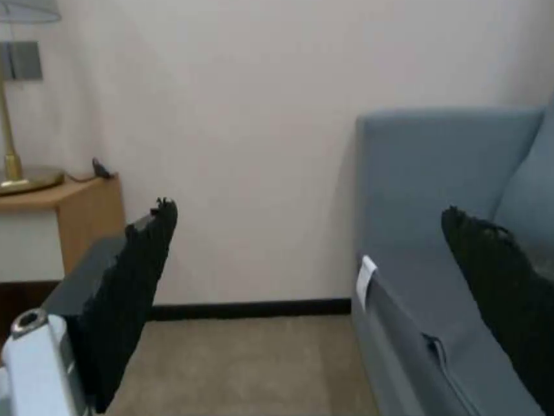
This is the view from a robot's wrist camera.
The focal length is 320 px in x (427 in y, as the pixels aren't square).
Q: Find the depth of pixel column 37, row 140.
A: Around 109.1 centimeters.
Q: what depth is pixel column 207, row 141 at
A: Somewhere near 109.5 centimeters.
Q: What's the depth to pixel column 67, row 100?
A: Estimated at 107.0 centimeters.
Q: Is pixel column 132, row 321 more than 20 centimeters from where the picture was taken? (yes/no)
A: no
